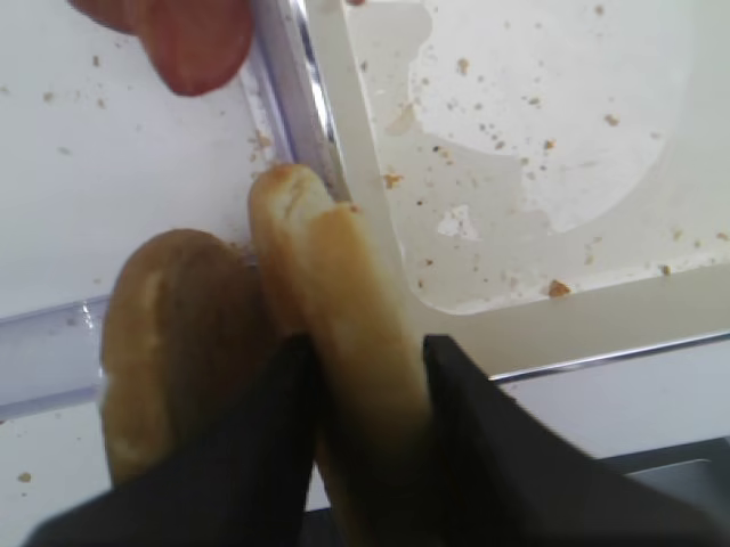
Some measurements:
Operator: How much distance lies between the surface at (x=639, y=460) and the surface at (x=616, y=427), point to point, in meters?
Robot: 0.018 meters
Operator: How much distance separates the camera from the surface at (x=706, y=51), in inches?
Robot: Maybe 6.0 inches.
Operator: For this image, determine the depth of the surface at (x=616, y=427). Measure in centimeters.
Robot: It's 20.0 centimeters away.
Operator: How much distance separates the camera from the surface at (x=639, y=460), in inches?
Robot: Maybe 8.1 inches.
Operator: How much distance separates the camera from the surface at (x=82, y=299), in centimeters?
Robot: I'd say 17.9 centimeters.
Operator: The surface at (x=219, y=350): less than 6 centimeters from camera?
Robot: Nope.
